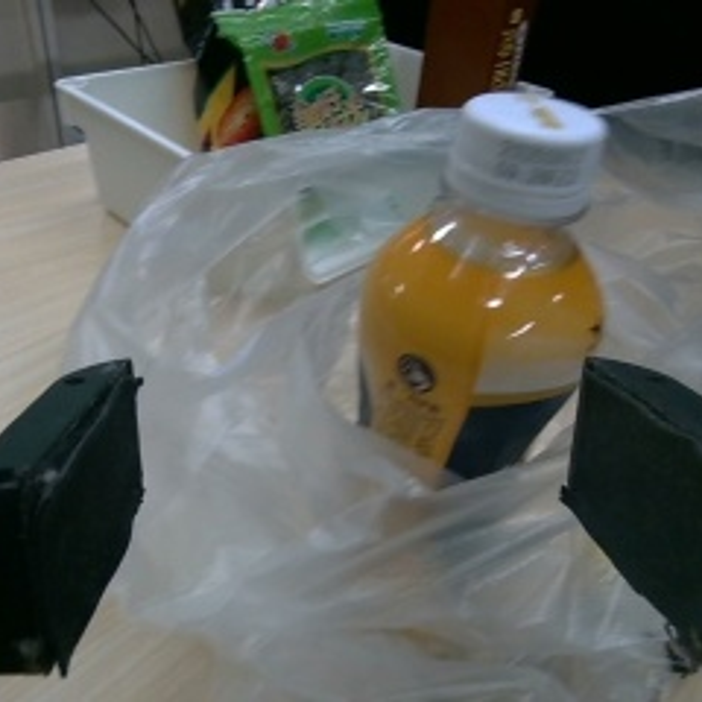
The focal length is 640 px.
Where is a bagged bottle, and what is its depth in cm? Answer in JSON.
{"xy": [484, 293], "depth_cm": 13.6}
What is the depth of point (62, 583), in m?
0.07
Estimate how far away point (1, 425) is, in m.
0.28
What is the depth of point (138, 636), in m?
0.21
